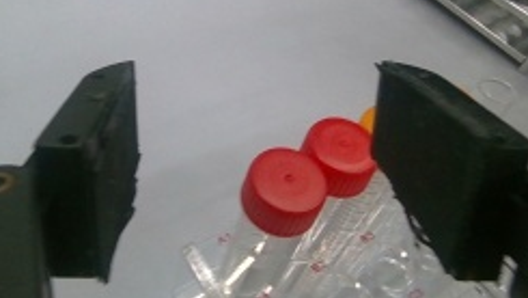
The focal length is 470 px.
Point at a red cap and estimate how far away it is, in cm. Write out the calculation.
Pixel: (283, 191)
Edges: (248, 175), (319, 210)
Size in the image = √((319 − 248)² + (210 − 175)²) = 79 px
Real size ≈ 2.0 cm
Depth = focal length × real size / size in the image = 470 × 2.0 / 79 = 11.9 cm
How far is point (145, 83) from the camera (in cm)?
31.1
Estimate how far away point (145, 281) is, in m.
0.221
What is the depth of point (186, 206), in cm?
25.1
